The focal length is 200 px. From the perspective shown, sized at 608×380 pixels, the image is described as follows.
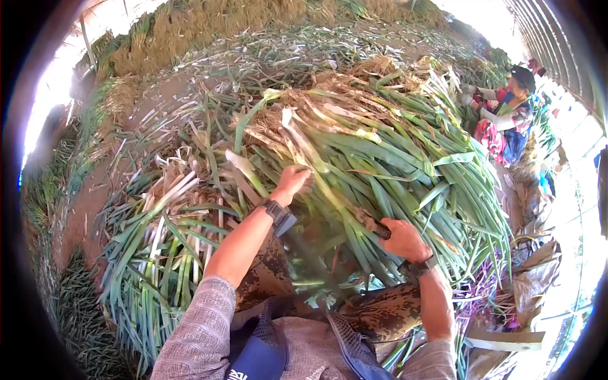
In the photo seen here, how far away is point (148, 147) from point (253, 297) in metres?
1.355

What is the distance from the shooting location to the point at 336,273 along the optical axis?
1.874 feet

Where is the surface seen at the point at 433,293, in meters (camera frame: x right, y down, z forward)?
(0.252, 0.218, 0.327)

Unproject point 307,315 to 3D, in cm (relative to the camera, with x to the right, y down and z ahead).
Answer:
(-2.3, 28.7, 39.2)

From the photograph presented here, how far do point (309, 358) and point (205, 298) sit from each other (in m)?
0.177

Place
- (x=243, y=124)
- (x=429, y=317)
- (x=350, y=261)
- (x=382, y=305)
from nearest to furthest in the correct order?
(x=429, y=317) → (x=382, y=305) → (x=350, y=261) → (x=243, y=124)

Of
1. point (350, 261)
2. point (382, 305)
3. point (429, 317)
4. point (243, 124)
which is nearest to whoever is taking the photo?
point (429, 317)

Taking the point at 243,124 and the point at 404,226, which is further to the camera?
the point at 243,124

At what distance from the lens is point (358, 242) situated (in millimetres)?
546

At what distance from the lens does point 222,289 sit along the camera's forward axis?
255 mm

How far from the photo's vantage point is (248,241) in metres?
0.363

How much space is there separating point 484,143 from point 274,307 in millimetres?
1458

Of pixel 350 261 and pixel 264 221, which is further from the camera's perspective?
pixel 350 261

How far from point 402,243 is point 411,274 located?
0.084 meters

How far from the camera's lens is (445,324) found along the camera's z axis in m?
0.275

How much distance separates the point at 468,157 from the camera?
19.04 inches

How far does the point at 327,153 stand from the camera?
0.616m

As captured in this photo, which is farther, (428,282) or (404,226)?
(404,226)

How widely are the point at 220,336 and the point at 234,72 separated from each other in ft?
5.816

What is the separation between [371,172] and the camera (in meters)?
0.548

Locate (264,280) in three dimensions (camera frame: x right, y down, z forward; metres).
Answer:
(-0.144, 0.238, 0.479)

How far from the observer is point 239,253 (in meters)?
0.340

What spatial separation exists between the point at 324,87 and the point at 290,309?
782mm
